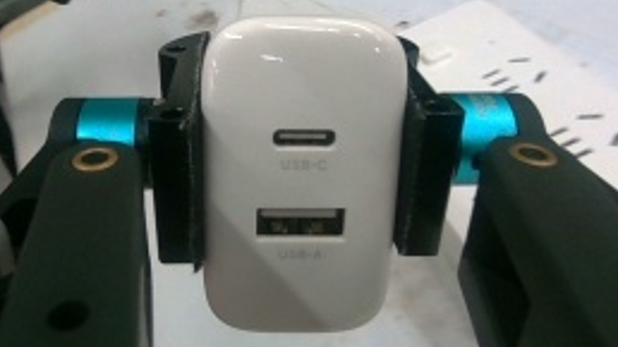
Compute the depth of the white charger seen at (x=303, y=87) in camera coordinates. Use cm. 9cm, roughly.
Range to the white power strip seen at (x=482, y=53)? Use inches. Its depth is about 9in.
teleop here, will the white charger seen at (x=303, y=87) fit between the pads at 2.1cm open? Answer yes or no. No
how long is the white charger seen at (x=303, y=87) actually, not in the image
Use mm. Best guess, 57mm.
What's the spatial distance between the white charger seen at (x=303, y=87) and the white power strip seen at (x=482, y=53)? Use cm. Just about 18cm.
